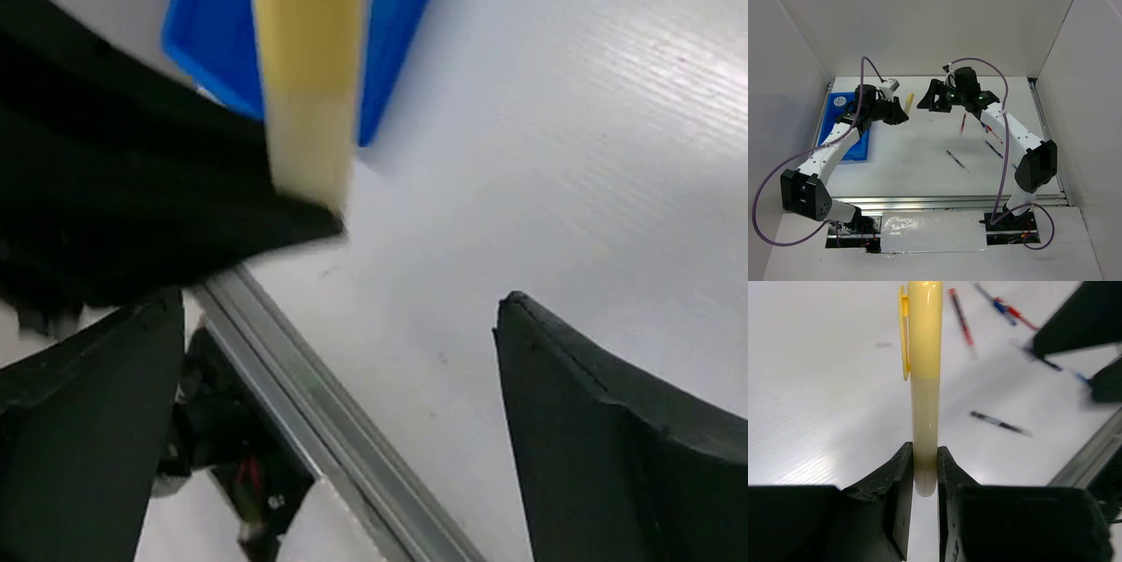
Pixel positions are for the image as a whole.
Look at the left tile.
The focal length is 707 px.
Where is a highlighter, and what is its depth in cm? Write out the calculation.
Pixel: (309, 40)
Endpoints: (257, 63), (363, 63)
Span in pixels = 363 - 257 = 106 px
Real span ≈ 2.4 cm
Depth = focal length × real span / span in pixels = 707 × 2.4 / 106 = 16.0 cm
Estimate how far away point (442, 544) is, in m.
0.468
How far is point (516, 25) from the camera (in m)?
0.434
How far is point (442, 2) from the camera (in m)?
0.478
